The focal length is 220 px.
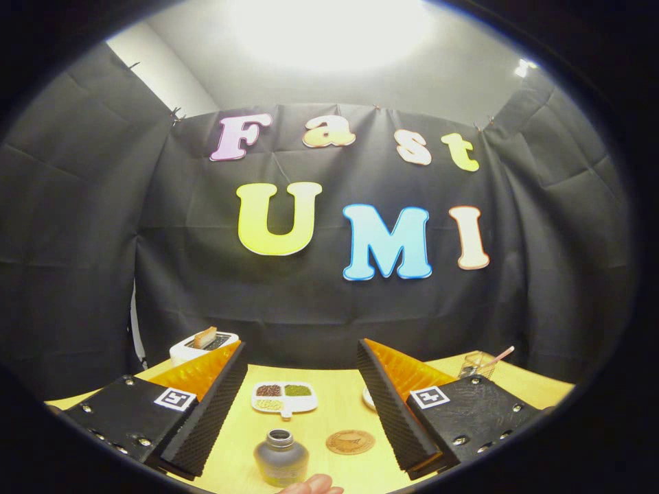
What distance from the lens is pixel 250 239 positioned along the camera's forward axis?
76.4 cm

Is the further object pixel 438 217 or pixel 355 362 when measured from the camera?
pixel 438 217

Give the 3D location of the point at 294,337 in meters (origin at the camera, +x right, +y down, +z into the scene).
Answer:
(-0.116, 0.360, 0.712)

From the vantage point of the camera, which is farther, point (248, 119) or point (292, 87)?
point (292, 87)

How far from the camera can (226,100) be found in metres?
1.890

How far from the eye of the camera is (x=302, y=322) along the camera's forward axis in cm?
72.6

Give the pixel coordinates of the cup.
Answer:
(479,363)

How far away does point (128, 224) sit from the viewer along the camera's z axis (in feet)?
2.169

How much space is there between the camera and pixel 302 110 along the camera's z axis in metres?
0.952

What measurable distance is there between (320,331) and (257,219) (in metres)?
0.510

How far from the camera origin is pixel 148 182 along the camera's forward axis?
772mm

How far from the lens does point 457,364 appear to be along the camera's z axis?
0.620 metres

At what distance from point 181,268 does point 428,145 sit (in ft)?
4.264

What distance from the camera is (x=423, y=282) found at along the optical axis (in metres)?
0.796

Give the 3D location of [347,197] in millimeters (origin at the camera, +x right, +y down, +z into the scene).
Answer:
(72, -213, 835)

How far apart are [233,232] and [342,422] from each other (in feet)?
2.499

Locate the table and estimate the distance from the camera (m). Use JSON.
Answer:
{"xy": [338, 405], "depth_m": 0.398}

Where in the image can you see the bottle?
(281,463)

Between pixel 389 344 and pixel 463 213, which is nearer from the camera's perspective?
pixel 389 344

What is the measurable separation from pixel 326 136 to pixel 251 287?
0.805 m
